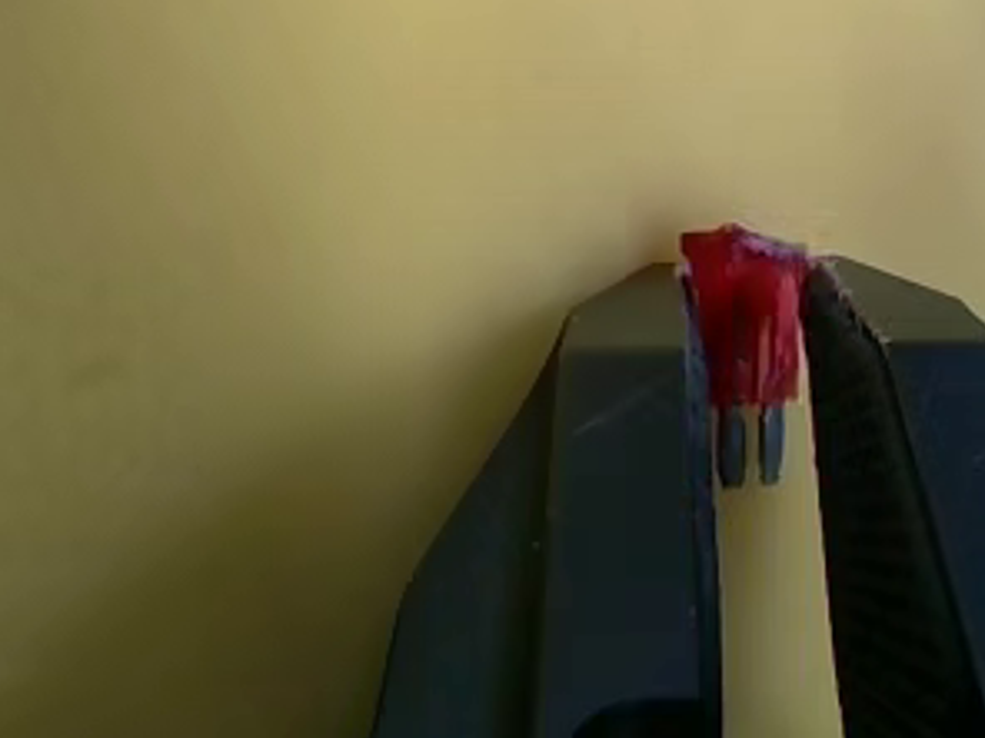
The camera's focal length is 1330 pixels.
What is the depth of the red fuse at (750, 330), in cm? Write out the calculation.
Physical span ≈ 2.0 cm
Edges: (740, 229), (766, 483)
Span in the image = √((766 - 740)² + (483 - 229)²) = 255 px
Depth = focal length · physical span / span in the image = 1330 · 2.0 / 255 = 10.4 cm
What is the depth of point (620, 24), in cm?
10.1
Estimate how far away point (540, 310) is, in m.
0.088
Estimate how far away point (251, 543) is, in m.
0.068
